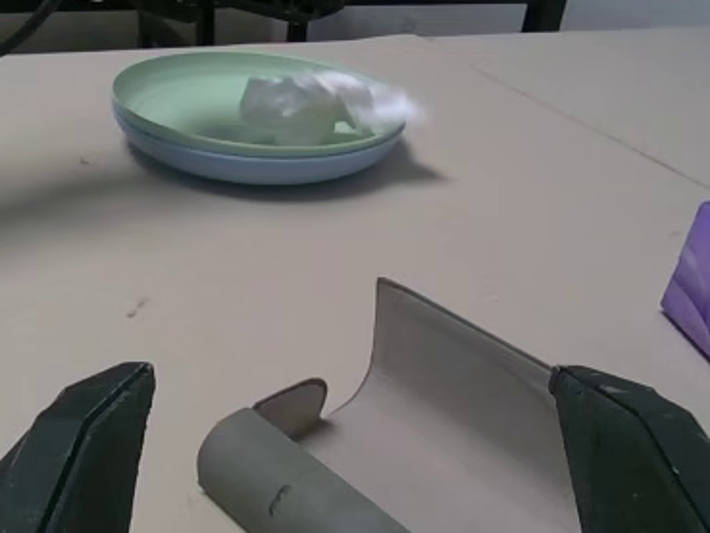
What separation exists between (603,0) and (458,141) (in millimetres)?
1546

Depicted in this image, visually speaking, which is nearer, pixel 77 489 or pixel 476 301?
pixel 77 489

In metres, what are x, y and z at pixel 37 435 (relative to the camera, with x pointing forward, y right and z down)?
(0.092, -0.041, 0.022)

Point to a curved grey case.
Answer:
[437, 489]

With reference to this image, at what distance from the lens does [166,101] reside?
528mm

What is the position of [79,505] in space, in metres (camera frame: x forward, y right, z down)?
(0.087, -0.033, 0.029)

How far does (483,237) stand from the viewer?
1.426 feet

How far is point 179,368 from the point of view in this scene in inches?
11.61

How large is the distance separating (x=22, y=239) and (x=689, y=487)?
13.45 inches

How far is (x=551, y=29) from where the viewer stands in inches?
66.88

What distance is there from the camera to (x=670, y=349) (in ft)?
1.178

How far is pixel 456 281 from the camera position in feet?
1.272

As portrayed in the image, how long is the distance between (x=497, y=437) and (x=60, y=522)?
19.4 centimetres

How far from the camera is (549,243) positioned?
441 millimetres

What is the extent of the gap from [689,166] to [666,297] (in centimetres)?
24.1

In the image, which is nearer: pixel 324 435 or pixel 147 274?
pixel 324 435

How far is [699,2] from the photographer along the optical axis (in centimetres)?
176.9

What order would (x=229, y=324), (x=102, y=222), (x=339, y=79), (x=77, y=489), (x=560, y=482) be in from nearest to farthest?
1. (x=77, y=489)
2. (x=560, y=482)
3. (x=229, y=324)
4. (x=102, y=222)
5. (x=339, y=79)
